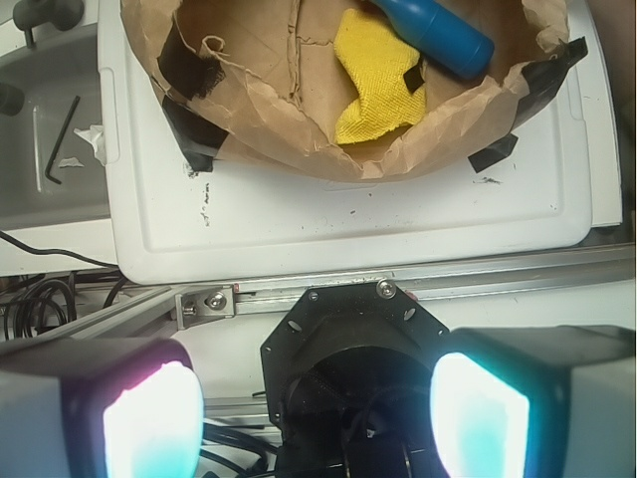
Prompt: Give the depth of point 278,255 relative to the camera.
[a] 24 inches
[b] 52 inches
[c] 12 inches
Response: [c]

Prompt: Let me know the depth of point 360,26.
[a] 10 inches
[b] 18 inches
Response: [a]

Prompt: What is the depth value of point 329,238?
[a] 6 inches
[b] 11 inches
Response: [b]

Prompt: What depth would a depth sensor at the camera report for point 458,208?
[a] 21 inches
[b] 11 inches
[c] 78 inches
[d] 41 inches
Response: [b]

